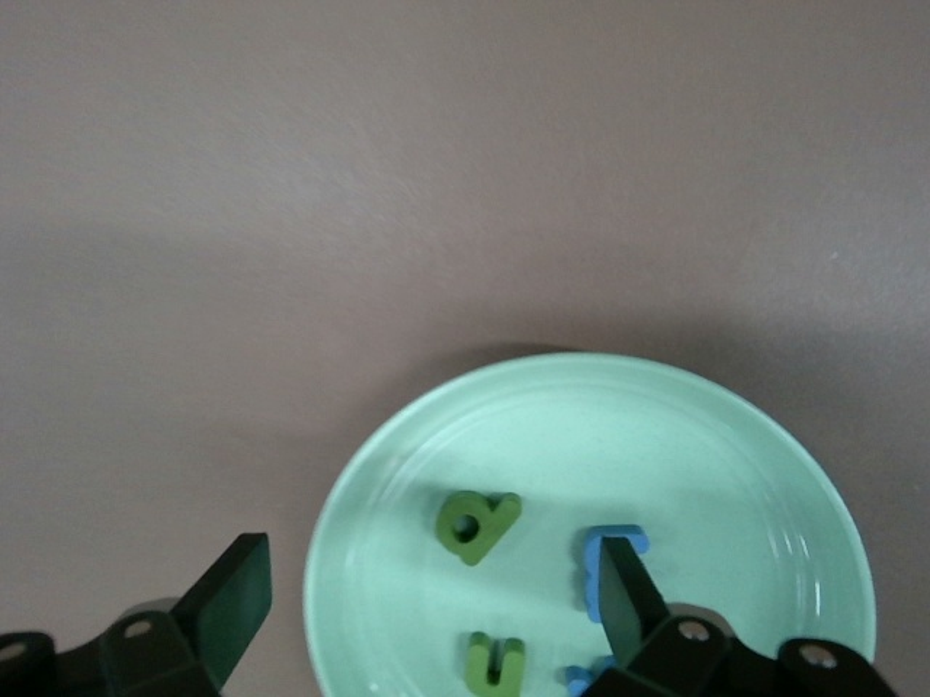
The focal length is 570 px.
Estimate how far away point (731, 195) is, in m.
0.201
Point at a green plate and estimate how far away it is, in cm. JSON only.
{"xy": [602, 439], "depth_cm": 21.3}
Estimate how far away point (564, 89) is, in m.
0.201
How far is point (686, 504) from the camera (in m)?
0.213
